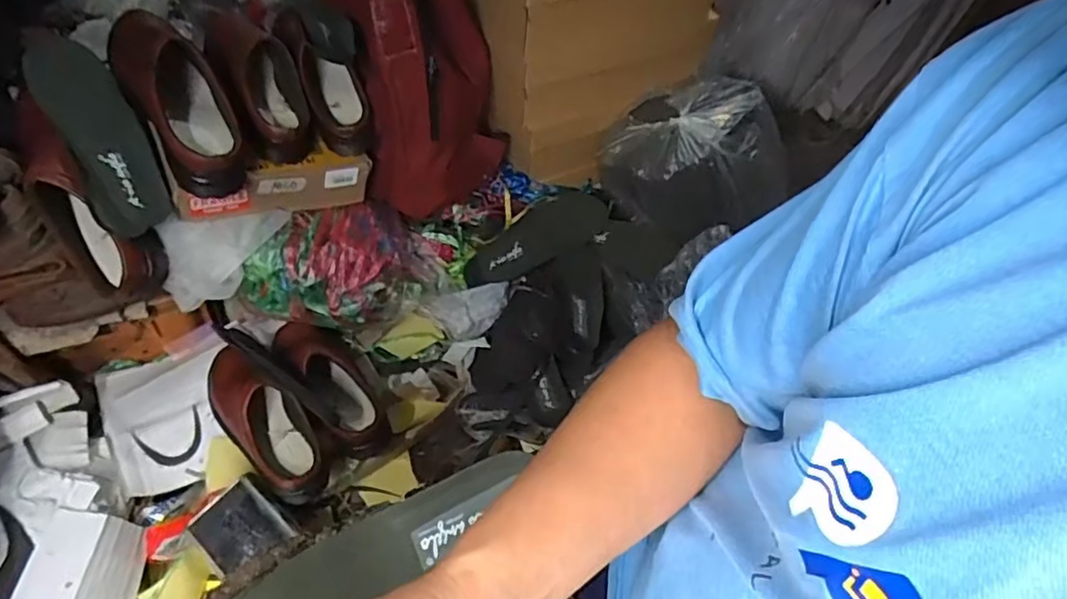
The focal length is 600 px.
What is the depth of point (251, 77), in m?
0.788
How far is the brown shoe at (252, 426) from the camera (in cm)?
83.0
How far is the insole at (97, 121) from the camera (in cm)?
75.4
